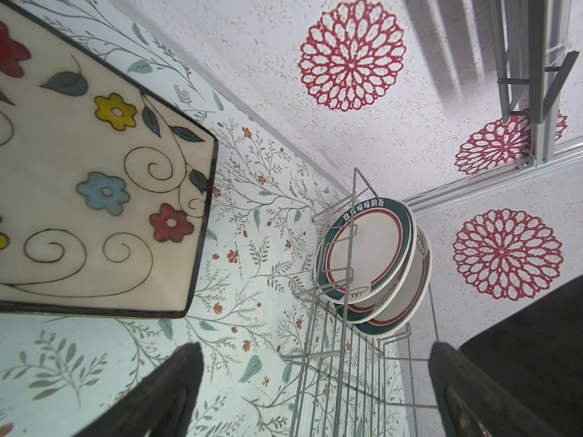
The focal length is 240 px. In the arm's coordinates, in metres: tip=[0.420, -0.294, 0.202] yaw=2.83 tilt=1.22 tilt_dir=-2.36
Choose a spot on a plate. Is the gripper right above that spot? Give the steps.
Plate: at (394, 316)
Going straight down, the gripper lands at: (124, 364)
Gap right in the picture ≈ 0.298 m
Gap up in the picture ≈ 0.057 m
Picture right, in the arm's axes = (cos(yaw), sin(yaw)) = (cos(2.83), sin(2.83)) = (-0.952, 0.307)
Picture up, in the arm's axes = (-sin(yaw), cos(yaw)) = (-0.307, -0.952)
Move = gap right × picture right + gap up × picture up = 0.298 × (-0.952, 0.307) + 0.057 × (-0.307, -0.952) = (-0.301, 0.037) m
Target = tip + move = (0.420, -0.294) + (-0.301, 0.037) = (0.119, -0.257) m
Length of the move = √((-0.301)² + 0.037²) = 0.303 m
Lined up (within 0.02 m)? 0.303 ≥ 0.02, so no
